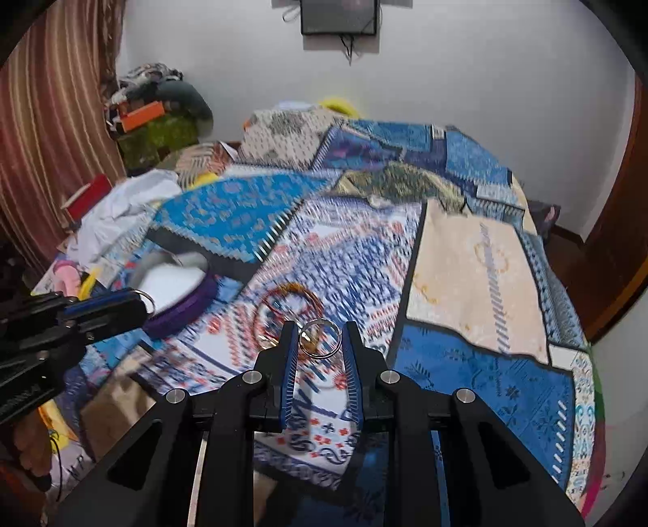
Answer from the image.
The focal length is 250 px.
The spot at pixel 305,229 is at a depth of 12.2 inches.
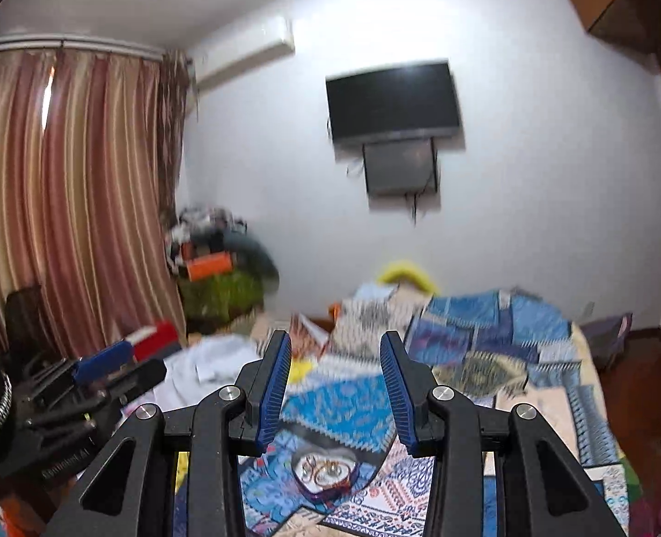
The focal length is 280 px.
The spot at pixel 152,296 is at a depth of 64.9 inches.
